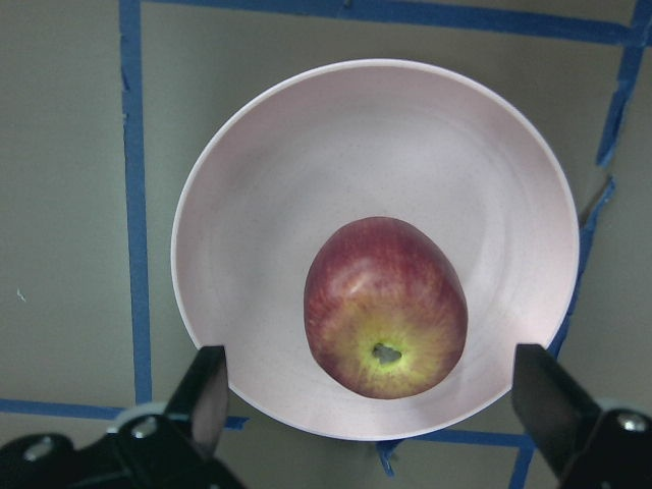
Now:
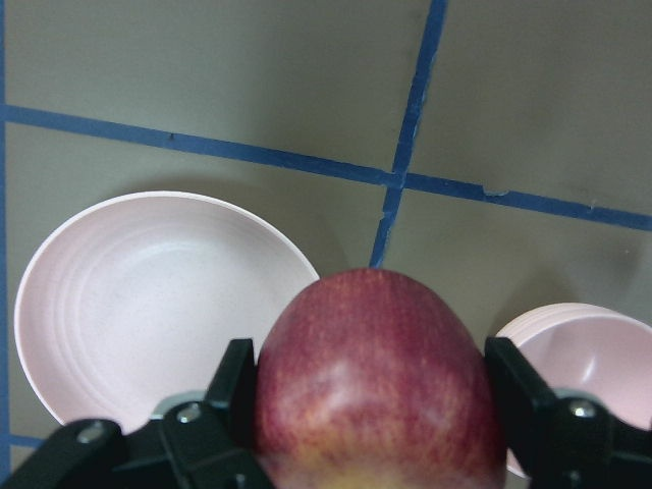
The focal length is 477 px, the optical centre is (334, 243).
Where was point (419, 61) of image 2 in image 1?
out of view
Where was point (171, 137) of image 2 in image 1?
[347, 4]
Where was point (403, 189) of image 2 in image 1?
[645, 48]
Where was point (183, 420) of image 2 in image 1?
on the gripper
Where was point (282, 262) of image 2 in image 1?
[499, 153]
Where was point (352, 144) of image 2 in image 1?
out of view
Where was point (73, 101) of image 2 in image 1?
out of view
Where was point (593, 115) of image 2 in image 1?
out of view
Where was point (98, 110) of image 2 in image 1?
out of view
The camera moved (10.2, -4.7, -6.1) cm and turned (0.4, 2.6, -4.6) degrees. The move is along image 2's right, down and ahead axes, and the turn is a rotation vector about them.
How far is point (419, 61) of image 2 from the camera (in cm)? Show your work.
Same point in image 1: out of view, so can't triangulate
Depth ~ 27.3 cm
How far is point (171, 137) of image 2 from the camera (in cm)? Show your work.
Same point in image 1: (347, 4)
Lens distortion: small
With the camera's turn undone = (347, 4) rotated by (-0.4, -2.6, 4.6) degrees = (344, 9)
Shift in x = 344 - 171 = 173 px
Pixels from centre = 344 - 334 = 10 px
Depth = (focal length * move right - pixels from centre * move ahead) / shift = (477 * 10.2 - 10 * (-6.1)) / 173 = (4865.4 - (-61)) / 173 = 4926.4 / 173 = 28.5 cm
